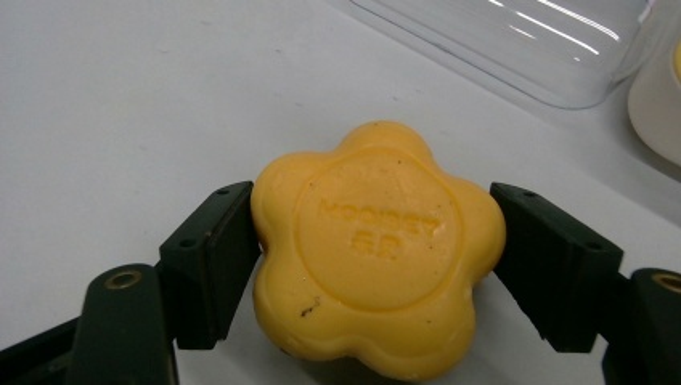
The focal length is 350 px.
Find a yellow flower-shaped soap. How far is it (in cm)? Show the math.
Location: (381, 231)
Endpoints: (255, 219), (488, 270)
Size in the image = √((488 − 255)² + (270 − 219)²) = 239 px
Physical size ≈ 5.0 cm
Depth = focal length × physical size / size in the image = 350 × 5.0 / 239 = 7.3 cm
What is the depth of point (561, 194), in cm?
12.1
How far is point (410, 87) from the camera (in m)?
0.14
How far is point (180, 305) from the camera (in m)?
0.07
